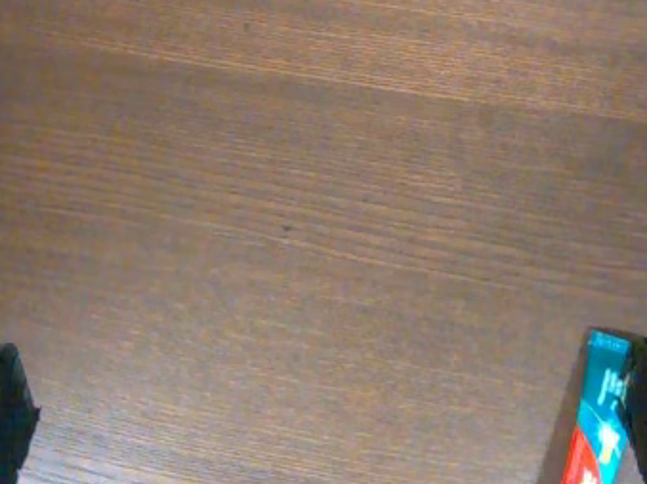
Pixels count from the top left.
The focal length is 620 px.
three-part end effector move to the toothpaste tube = 5.4 inches to the right, 8.2 inches down, 6.0 inches forward
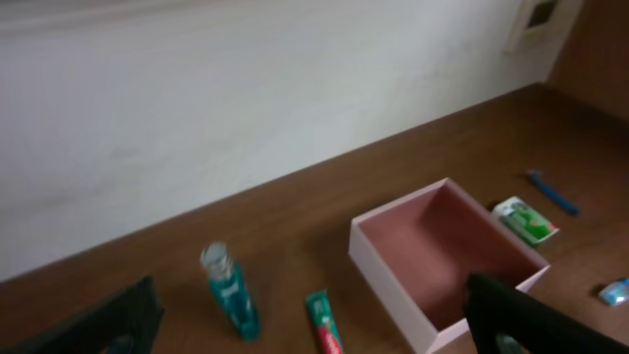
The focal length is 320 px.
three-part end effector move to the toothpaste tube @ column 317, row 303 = 0.1 inches to the right, 12.1 inches down, 10.9 inches forward
